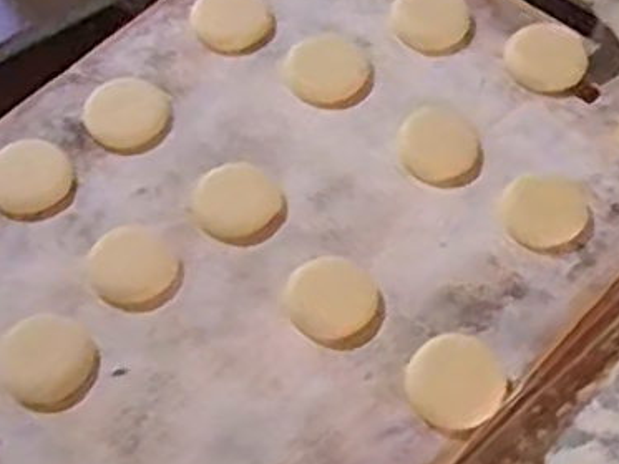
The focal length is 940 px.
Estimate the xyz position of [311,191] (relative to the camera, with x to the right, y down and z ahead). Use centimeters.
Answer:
(0.1, -2.9, 69.1)

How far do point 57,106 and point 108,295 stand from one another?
0.180 metres

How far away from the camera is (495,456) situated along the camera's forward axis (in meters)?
0.618

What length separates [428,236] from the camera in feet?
2.196

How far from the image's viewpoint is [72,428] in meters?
0.601

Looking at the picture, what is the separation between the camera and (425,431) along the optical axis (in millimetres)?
590

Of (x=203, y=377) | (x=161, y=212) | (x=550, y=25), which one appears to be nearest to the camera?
(x=203, y=377)

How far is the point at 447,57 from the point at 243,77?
0.161 m

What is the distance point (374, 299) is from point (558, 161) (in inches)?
6.92

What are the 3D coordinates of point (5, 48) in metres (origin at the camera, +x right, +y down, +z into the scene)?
(-0.610, -0.367, 1.907)

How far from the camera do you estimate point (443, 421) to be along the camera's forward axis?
593 mm

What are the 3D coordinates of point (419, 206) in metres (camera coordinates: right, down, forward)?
(0.079, -0.018, 0.685)

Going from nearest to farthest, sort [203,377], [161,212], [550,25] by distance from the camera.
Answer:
[203,377]
[161,212]
[550,25]

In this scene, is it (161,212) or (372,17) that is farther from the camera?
(372,17)

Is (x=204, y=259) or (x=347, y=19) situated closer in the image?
(x=204, y=259)

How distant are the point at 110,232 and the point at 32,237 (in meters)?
0.058

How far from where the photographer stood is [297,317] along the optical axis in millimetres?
633

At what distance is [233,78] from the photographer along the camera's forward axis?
2.464 ft

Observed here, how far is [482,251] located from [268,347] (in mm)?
165

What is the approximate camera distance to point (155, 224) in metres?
0.676

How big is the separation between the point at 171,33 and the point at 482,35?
247mm

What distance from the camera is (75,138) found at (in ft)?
2.383
